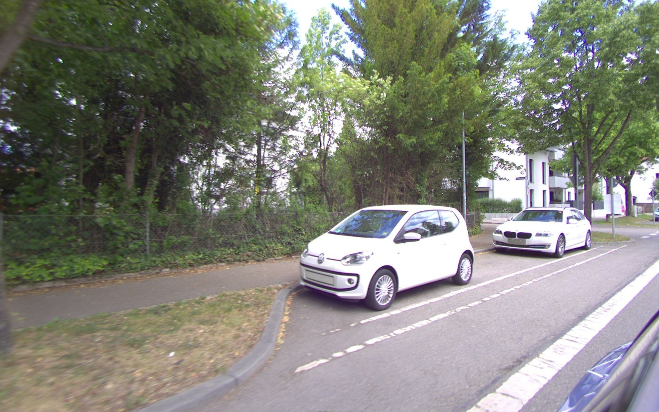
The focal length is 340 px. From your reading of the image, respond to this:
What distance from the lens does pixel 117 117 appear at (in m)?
7.12

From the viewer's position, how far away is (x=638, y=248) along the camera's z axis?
1171 cm

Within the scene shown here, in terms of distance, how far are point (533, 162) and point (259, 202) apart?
32518 mm

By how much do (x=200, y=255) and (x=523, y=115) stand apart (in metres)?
14.5

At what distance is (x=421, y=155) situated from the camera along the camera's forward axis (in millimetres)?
12192

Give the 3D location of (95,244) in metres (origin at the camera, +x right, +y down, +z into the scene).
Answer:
(-4.29, 0.76, 6.37)

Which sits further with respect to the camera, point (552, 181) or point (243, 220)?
point (552, 181)

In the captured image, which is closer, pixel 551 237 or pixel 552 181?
pixel 551 237

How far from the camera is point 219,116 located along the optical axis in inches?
219

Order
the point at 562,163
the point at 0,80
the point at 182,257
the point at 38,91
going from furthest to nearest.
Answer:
1. the point at 562,163
2. the point at 182,257
3. the point at 38,91
4. the point at 0,80

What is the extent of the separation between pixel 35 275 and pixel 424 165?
10813 millimetres

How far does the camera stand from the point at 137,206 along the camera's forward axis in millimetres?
7134

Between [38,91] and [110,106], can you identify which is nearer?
[38,91]

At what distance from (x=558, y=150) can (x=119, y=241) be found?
134ft

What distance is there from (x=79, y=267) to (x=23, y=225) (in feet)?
3.45

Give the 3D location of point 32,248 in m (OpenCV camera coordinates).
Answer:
(-4.77, 0.72, 5.56)

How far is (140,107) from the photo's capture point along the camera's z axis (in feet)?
21.0

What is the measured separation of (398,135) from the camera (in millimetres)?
9310

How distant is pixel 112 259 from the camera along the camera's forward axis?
20.2ft

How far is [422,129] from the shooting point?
10278 mm

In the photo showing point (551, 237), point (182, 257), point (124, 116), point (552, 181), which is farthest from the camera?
point (552, 181)

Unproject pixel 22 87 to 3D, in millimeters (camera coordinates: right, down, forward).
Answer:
(-4358, -1594, 4910)

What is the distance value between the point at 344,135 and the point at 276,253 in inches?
181
